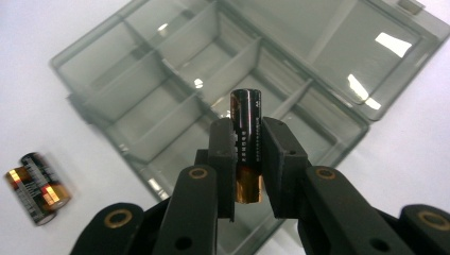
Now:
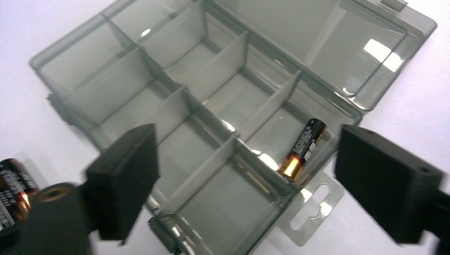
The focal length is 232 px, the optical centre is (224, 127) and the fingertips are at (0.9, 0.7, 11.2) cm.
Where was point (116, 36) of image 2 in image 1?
[130, 35]
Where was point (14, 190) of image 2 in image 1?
[39, 183]
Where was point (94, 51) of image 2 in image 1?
[110, 50]
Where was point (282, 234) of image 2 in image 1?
[286, 232]
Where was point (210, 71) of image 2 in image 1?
[224, 75]
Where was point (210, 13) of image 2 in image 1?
[224, 13]
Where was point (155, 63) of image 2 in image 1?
[169, 64]
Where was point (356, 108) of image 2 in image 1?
[363, 118]
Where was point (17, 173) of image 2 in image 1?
[41, 167]
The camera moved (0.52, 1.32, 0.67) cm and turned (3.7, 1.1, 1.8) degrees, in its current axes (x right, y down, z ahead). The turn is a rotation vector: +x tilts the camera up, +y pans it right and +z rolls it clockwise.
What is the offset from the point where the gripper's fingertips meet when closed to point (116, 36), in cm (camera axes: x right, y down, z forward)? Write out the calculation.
In image 1: (130, 35)
Lens distortion: small
With the camera's turn undone = (130, 35) rotated by (-3.7, -1.1, -1.8) degrees = (124, 54)
Parallax in y = 54 − 36 = 18 px
Pixels from centre = 54 − 127 = -73 px
Depth = (focal length × move down − pixels from centre × move ahead) / parallax = (232 × 1.32 − (-73) × 0.67) / 18 = (306.24 − (-48.91)) / 18 = 355.15 / 18 = 19.7 cm
Right of the camera = (x − centre x) × depth / focal length = (116 − 224) × 19.7 / 232 = -9.2 cm
Down from the camera = (y − centre y) × depth / focal length = (36 − 127) × 19.7 / 232 = -7.7 cm
Offset = (right, down, depth) − fingertips = (-9.2, -7.7, 19.7) − (0.9, 0.7, 11.2) = (-10.1, -8.4, 8.5) cm
Is that point where the fingertips would close? no
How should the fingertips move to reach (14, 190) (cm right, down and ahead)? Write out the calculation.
In image 1: (39, 183)
Lens distortion: small
With the camera's turn undone = (39, 183) rotated by (-3.7, -1.1, -1.8) degrees = (30, 206)
Parallax in x = 30 − 14 = 16 px
Pixels from centre = 30 − 224 = -194 px
Depth = (focal length × move right − pixels from centre × move ahead) / parallax = (232 × 0.52 − (-194) × 0.67) / 16 = (120.64 − (-129.98)) / 16 = 250.62 / 16 = 15.7 cm
Right of the camera ≈ -14.4 cm
Down from the camera ≈ 4.3 cm
Offset = (right, down, depth) − fingertips = (-14.4, 4.3, 15.7) − (0.9, 0.7, 11.2) = (-15.3, 3.6, 4.5) cm
Is that point where the fingertips would close? no
